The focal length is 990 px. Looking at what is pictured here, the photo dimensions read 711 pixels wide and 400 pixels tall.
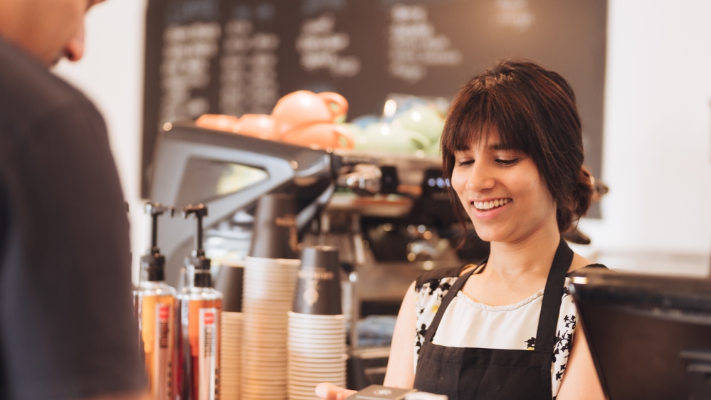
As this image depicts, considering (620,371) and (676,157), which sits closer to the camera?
(620,371)

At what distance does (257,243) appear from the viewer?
2.00 meters

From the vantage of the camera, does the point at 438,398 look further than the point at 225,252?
No

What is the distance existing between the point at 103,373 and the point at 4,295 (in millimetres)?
97

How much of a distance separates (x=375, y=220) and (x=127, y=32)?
8.50ft

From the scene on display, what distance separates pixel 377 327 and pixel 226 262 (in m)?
0.49

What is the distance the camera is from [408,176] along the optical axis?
8.09 feet

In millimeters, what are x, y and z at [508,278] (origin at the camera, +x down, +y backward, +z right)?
(146, -1849, 284)

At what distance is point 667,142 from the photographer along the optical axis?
11.2 ft

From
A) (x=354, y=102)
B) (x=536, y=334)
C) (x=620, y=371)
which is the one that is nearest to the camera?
(x=620, y=371)

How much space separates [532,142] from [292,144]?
0.69 m

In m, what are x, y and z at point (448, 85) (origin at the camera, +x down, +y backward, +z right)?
(-0.44, -3.88, 0.36)

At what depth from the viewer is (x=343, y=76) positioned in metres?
4.14

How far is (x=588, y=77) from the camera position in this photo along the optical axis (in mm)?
3565

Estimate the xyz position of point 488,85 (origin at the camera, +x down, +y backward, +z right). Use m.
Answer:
(-0.20, -1.79, 0.24)

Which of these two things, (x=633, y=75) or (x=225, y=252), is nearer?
(x=225, y=252)

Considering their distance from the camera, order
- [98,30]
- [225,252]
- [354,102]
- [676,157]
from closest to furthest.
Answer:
[225,252] → [676,157] → [354,102] → [98,30]

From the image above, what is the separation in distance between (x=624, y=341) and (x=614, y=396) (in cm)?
8

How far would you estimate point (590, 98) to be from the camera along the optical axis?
3.56 meters

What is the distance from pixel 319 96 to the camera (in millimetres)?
2538

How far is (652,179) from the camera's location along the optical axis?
345 centimetres

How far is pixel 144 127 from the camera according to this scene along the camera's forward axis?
4.73 metres

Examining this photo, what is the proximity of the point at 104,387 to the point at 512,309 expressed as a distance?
1140 millimetres
